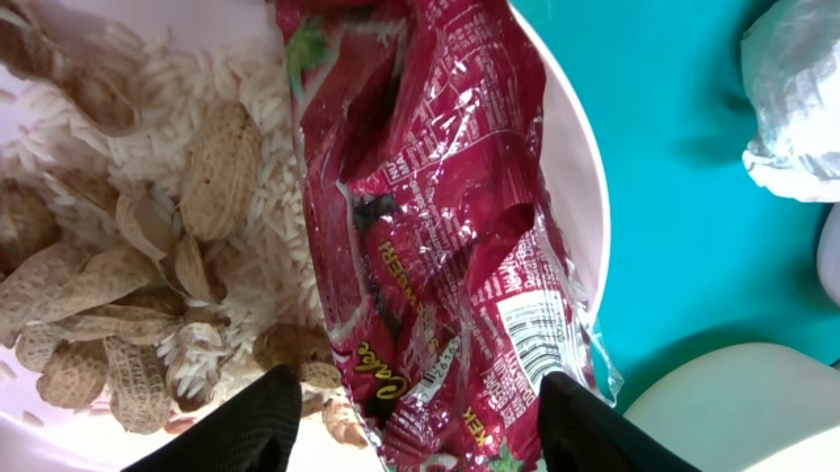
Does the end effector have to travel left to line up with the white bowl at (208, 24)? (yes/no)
yes
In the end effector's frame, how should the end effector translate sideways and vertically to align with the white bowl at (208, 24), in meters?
left 0.039 meters, up 0.073 meters
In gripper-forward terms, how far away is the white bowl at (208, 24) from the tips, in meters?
about 0.018 meters
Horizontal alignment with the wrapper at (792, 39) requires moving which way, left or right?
right
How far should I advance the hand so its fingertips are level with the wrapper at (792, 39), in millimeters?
about 36 millimeters
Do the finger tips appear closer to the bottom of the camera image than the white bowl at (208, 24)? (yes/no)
yes
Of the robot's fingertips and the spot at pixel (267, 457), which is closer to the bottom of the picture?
the spot at pixel (267, 457)
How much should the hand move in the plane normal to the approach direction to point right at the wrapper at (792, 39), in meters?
right 0.086 meters, up 0.070 meters
